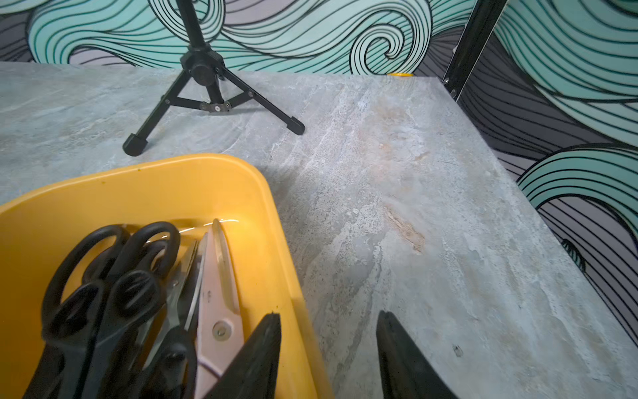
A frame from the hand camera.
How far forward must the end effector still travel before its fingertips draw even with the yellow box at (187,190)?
around 8.6 cm
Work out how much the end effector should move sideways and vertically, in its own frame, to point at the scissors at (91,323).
12.5 cm to the left, 2.2 cm down
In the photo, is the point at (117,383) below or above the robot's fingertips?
below
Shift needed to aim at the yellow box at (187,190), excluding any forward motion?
10.3 cm to the left, 1.8 cm up
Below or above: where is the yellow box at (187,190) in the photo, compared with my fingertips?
above
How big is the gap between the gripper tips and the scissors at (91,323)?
around 12.8 cm
